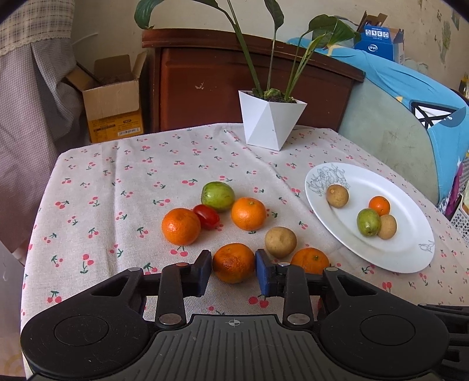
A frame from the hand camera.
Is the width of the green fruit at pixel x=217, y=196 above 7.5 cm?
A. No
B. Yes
A. No
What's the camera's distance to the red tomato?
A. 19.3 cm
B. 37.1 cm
A. 19.3 cm
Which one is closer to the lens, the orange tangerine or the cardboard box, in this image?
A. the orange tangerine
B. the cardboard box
A. the orange tangerine
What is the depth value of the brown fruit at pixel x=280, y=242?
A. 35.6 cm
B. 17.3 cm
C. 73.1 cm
B. 17.3 cm
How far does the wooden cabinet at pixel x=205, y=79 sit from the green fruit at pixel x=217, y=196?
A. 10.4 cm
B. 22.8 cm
B. 22.8 cm
